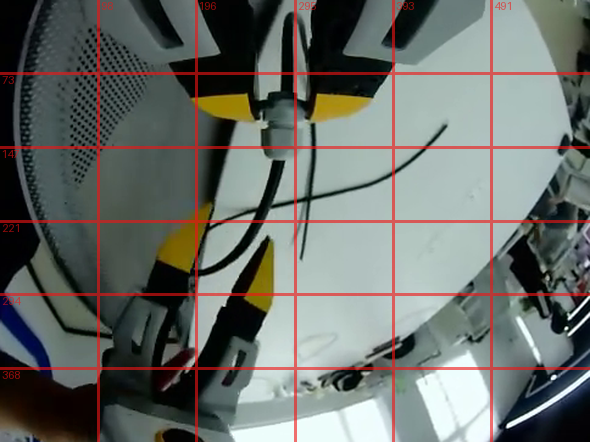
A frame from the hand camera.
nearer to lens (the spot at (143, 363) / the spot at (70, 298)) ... The spot at (143, 363).
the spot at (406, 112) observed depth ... 36 centimetres.
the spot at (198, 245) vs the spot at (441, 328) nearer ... The spot at (198, 245).
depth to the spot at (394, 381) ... 223 centimetres.
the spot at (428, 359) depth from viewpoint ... 261 centimetres.
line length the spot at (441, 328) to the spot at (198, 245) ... 354 centimetres.
